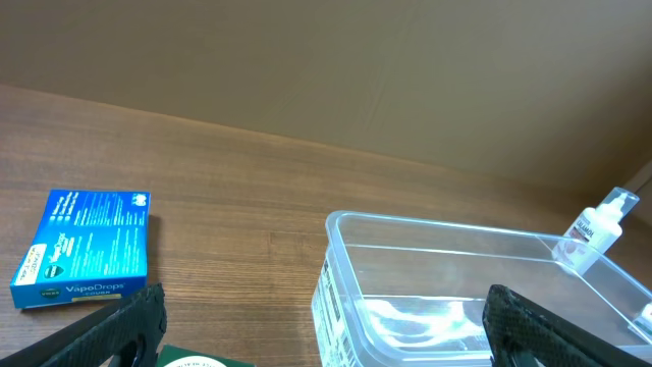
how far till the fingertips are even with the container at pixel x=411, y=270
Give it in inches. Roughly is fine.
8 in.

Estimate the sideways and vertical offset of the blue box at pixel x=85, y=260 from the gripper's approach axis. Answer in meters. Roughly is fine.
Left by 0.18 m, then down by 0.09 m.

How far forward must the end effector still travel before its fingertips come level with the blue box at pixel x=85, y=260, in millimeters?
126 mm.

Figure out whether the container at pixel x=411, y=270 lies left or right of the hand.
Right.

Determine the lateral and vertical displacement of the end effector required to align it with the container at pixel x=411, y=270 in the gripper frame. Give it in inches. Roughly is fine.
Right by 3 in, then down by 6 in.

